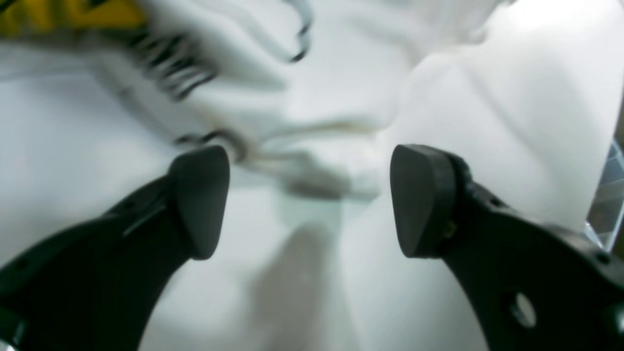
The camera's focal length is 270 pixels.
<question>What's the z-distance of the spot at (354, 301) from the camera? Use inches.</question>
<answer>~5.8 in</answer>
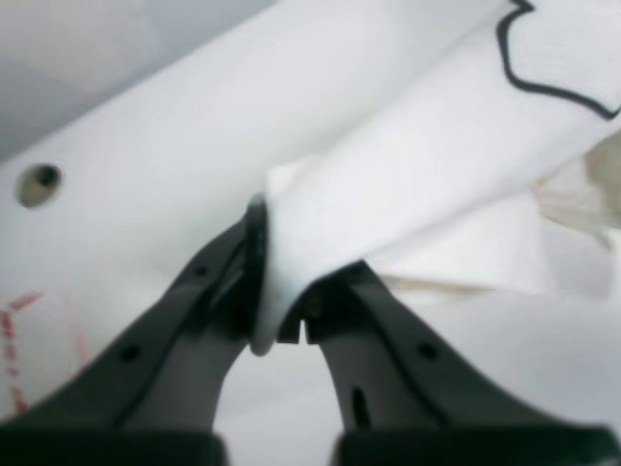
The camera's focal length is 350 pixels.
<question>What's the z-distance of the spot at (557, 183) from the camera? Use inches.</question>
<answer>~13.0 in</answer>
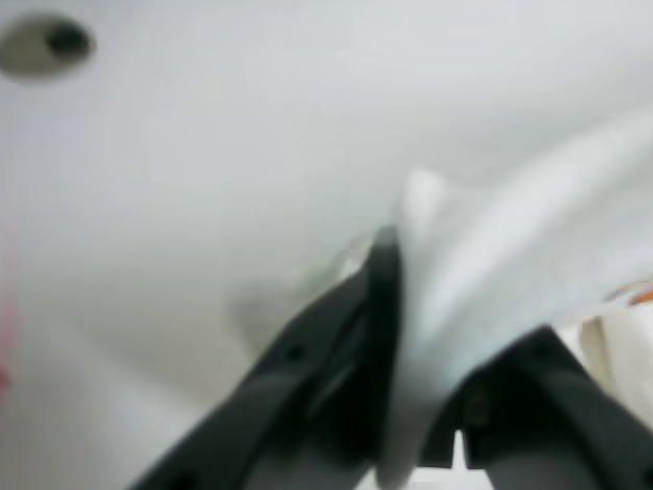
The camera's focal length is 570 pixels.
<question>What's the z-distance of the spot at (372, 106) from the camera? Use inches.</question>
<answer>~15.9 in</answer>
